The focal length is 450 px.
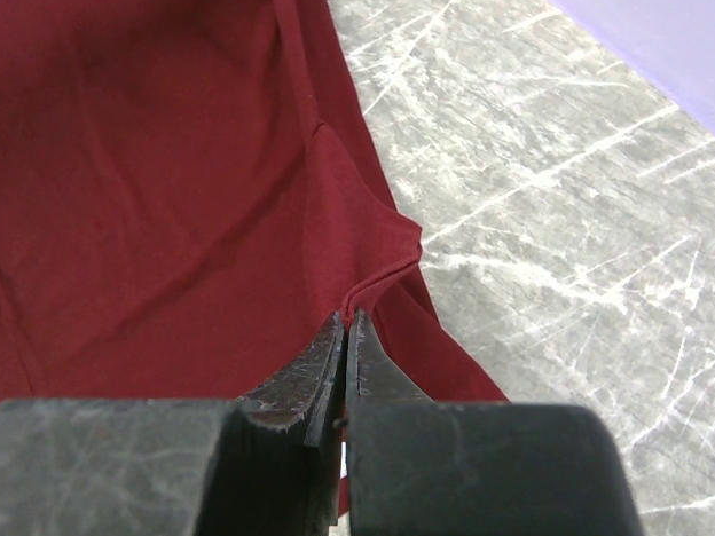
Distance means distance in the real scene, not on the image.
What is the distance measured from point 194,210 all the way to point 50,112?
0.558 ft

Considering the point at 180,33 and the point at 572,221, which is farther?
the point at 180,33

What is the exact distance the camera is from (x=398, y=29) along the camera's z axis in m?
0.441

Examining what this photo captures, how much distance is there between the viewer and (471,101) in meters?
0.422

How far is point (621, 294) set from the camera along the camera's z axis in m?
0.379

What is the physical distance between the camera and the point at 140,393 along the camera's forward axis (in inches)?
13.84

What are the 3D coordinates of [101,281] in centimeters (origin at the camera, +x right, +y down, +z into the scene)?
(-21.2, 1.1, 37.3)

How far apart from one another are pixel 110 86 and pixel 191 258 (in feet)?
0.627

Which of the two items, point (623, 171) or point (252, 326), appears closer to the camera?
point (252, 326)

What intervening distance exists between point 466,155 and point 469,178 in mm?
23

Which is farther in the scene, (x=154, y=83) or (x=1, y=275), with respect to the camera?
(x=154, y=83)

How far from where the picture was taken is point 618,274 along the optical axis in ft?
1.259

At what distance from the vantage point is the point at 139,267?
1.233 ft

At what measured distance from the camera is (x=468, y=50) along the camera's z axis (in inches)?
17.16

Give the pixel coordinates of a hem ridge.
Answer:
(379, 275)

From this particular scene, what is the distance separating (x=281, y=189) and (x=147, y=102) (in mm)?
156

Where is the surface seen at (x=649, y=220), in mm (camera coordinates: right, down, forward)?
(262, -43, 395)

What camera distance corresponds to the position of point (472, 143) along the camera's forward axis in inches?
16.21
